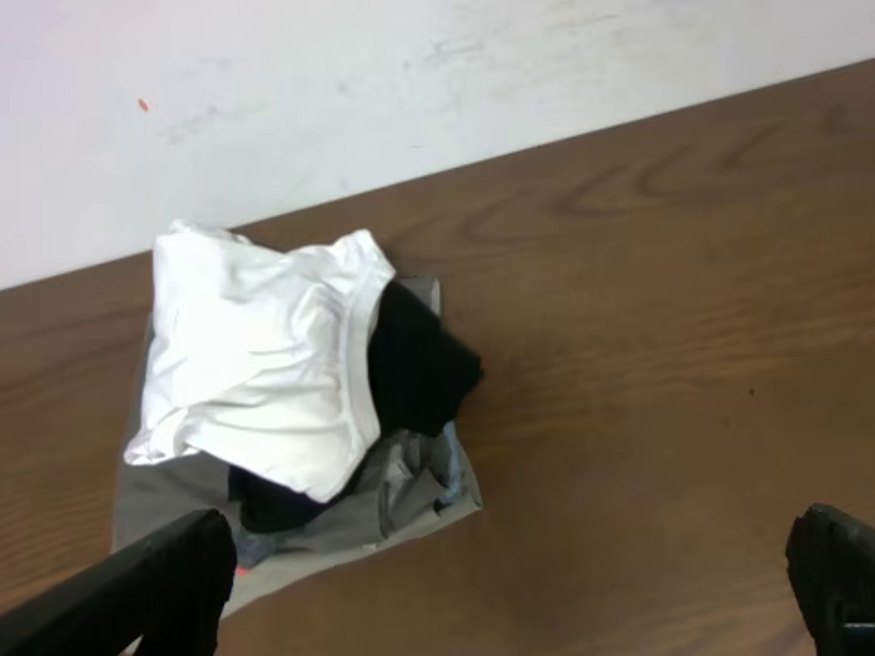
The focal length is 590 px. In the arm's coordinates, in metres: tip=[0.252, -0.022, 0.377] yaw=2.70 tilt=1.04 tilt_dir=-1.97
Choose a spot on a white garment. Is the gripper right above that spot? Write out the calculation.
White garment: pixel (263, 312)
Spot straight below the gripper: below the picture
Offset right in the picture ≈ -0.206 m
Offset up in the picture ≈ 0.228 m
Picture right, in the arm's axes = (cos(yaw), sin(yaw)) = (cos(2.70), sin(2.70)) = (-0.904, 0.427)
Picture up, in the arm's axes = (-sin(yaw), cos(yaw)) = (-0.427, -0.904)
Move = offset right × picture right + offset up × picture up = -0.206 × (-0.904, 0.427) + 0.228 × (-0.427, -0.904) = (0.089, -0.294) m
Goal = tip + move = (0.252, -0.022) + (0.089, -0.294) = (0.341, -0.316) m
Length of the move = √(0.089² + (-0.294)²) = 0.307 m
Lined up (within 0.02 m)? 0.307 ≥ 0.02, so no
